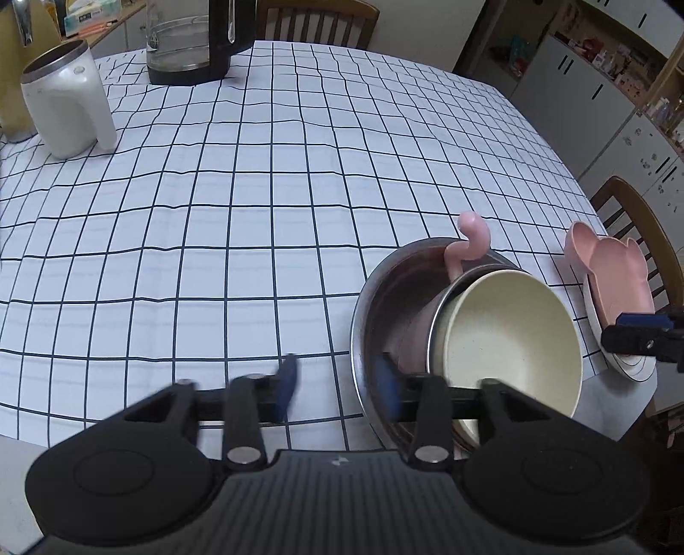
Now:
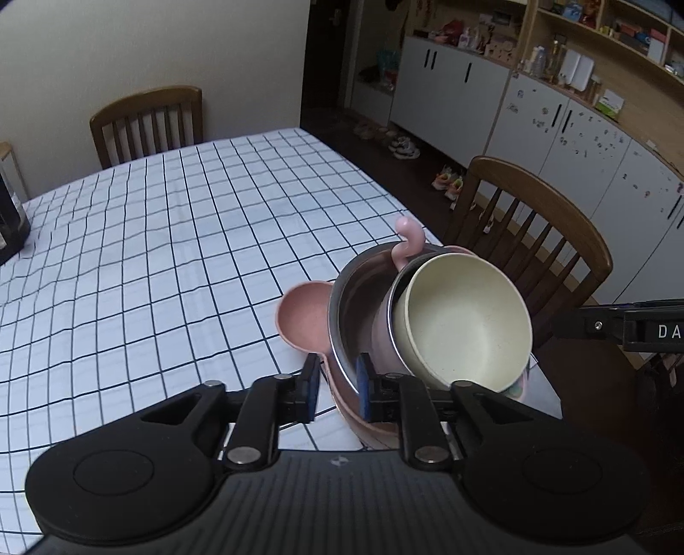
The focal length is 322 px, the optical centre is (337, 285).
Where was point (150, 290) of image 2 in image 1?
[431, 172]
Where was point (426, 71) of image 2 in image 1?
[558, 73]
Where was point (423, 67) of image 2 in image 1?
[556, 68]
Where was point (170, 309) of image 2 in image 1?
[456, 197]
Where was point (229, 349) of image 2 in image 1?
[511, 250]
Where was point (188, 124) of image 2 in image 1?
[354, 37]
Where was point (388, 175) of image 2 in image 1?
hidden
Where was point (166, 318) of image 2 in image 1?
[455, 203]
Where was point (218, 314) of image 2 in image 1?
[497, 218]
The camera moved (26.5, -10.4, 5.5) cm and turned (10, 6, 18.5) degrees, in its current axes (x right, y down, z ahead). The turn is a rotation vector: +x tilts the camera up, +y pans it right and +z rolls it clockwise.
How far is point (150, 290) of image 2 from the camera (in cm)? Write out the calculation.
Same point in image 1: (431, 172)
Lens distortion: too large to triangulate
Depth by eye ≈ 34.3 cm
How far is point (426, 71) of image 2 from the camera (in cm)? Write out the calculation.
Same point in image 1: (558, 73)
Lens distortion: too large to triangulate
Depth by eye ≈ 191.2 cm
